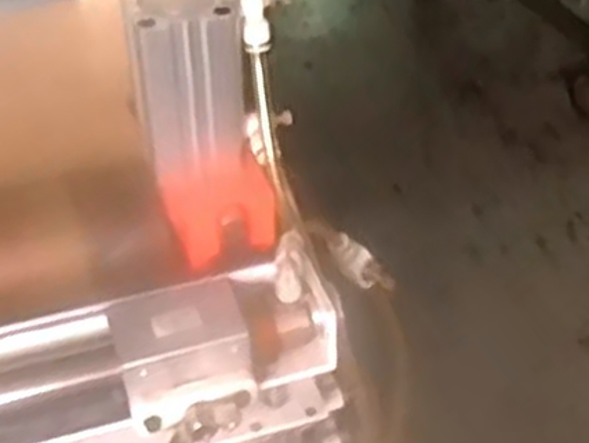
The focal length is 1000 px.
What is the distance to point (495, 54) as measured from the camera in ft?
8.970

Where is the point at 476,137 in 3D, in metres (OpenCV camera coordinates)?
(0.396, -0.183, 2.177)

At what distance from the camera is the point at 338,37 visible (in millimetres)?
2557

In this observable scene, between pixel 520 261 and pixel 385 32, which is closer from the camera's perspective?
pixel 520 261

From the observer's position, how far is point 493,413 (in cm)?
173.9

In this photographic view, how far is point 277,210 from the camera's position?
23.53 inches

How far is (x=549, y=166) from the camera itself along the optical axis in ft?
7.130

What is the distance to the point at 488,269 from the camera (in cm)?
199.7

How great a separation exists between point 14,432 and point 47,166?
484mm

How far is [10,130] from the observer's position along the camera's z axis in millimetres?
990

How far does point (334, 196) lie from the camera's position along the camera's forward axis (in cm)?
192.6

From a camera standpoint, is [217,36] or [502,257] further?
[502,257]

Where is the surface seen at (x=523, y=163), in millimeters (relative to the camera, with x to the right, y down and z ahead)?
(496, -125, 2166)

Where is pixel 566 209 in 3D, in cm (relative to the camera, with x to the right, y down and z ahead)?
(57.4, -2.6, 210.8)

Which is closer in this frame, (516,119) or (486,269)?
(486,269)

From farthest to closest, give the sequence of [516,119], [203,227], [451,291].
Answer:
[516,119] → [451,291] → [203,227]

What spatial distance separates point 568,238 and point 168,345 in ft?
5.420

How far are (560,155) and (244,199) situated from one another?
5.695ft

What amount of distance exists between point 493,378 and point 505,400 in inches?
1.94

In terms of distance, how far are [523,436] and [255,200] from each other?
1.254 metres

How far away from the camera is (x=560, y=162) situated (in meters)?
2.190

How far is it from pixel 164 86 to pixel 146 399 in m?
0.171

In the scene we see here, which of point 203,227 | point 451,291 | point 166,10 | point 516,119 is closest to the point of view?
point 166,10
